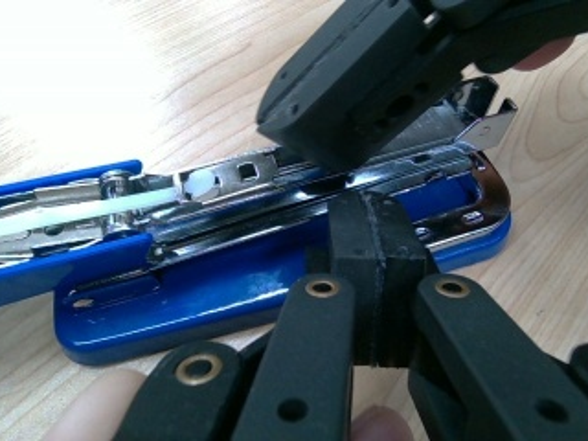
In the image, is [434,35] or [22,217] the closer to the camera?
[434,35]

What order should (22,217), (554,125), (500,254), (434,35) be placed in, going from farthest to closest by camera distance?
(554,125)
(500,254)
(22,217)
(434,35)

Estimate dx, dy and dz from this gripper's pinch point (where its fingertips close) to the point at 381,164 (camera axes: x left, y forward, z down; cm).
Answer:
(-0.7, -0.3, -2.3)

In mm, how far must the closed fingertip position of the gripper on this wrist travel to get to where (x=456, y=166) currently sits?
38

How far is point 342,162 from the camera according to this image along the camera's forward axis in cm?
8.8

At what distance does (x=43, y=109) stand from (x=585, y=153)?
21.3cm

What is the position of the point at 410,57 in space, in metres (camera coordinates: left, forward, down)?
(-0.022, 0.073, -0.031)

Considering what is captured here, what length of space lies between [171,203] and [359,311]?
0.06 m

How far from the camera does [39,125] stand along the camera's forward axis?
0.518 feet

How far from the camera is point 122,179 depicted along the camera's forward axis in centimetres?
10.0

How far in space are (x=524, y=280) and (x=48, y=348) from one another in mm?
137

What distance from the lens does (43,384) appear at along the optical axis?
10.5 centimetres

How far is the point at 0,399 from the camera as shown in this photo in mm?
103

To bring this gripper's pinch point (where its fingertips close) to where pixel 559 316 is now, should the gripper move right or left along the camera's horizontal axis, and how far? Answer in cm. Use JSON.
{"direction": "right", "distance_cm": 6.0}

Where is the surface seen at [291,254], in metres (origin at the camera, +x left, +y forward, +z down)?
(0.001, 0.111, 0.009)

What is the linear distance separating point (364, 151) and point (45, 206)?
75mm

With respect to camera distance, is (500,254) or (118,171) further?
(500,254)

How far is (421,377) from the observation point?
0.195ft

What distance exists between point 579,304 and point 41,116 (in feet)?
0.66

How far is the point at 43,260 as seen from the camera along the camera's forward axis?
88 millimetres

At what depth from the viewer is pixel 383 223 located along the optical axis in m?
0.07

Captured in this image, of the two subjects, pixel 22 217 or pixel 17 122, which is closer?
pixel 22 217

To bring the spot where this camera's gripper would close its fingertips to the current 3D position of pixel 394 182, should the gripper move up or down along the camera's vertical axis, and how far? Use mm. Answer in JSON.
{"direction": "up", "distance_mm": 18}

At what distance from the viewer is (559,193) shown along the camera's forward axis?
136mm

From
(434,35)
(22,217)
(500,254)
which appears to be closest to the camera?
(434,35)

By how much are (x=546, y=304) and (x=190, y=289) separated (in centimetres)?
10.3

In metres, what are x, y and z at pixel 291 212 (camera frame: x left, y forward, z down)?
(0.001, 0.105, -0.002)
